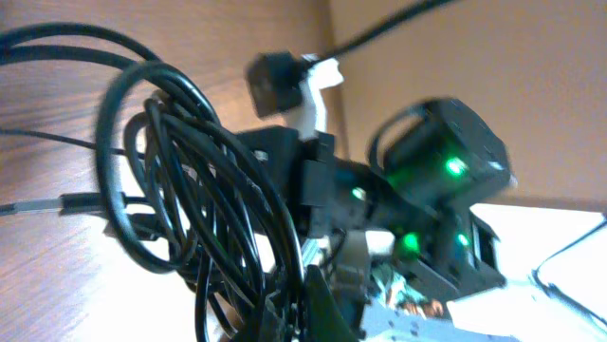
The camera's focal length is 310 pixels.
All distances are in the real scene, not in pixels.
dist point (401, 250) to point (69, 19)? roughly 0.323 meters
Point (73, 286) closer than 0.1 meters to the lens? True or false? false
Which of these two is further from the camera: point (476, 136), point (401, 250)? It would be point (401, 250).
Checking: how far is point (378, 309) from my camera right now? Its depth is about 0.417 meters.
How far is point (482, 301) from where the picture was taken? Its depth is about 0.260 meters.
